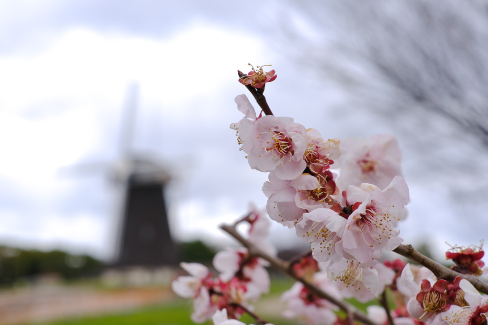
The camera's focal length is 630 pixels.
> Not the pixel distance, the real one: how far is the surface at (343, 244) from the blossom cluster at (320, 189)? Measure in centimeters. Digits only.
2
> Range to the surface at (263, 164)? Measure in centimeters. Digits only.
22
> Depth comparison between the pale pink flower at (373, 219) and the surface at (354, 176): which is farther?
surface at (354, 176)
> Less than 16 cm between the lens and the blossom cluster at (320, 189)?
no
